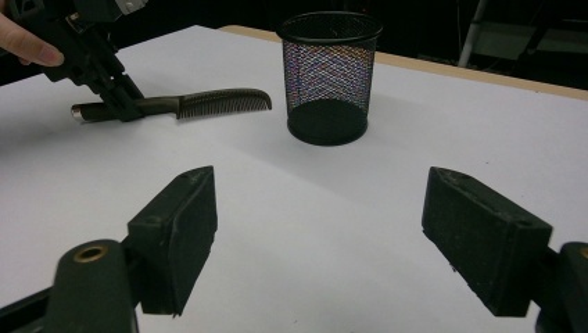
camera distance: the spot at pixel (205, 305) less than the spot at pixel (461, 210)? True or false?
False
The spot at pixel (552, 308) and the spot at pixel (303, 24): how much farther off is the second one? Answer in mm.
219
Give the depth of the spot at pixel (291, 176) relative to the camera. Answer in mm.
260
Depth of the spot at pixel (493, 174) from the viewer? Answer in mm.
251
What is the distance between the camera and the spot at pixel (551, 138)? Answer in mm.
284
